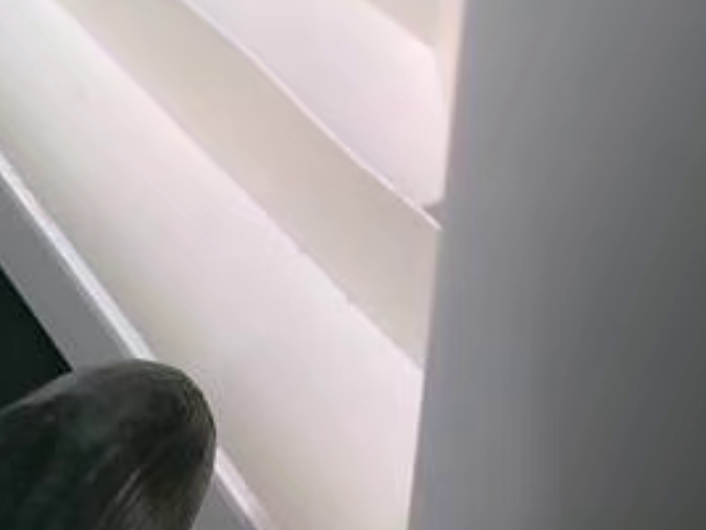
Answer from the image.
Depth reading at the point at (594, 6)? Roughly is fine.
3 in
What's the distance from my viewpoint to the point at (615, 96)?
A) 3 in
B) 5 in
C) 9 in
A
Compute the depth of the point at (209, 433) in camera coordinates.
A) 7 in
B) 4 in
B
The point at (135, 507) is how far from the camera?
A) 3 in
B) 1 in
A
